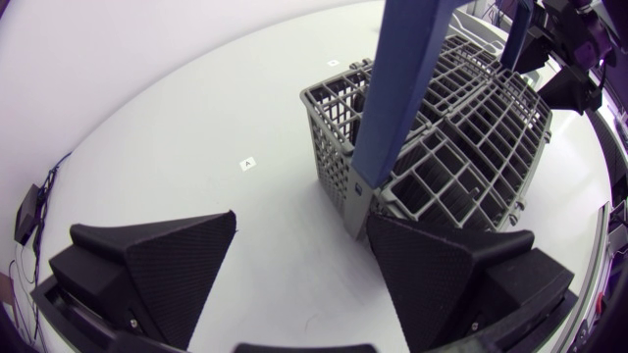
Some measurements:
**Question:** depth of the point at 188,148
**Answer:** 29.5 cm

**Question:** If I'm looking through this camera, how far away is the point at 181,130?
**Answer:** 31.8 cm

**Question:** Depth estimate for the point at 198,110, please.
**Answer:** 34.1 cm

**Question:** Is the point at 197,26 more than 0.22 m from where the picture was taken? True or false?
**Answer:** true

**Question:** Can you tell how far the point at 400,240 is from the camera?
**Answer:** 7.2 cm

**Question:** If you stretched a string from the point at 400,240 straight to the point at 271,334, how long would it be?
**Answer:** 17.1 cm

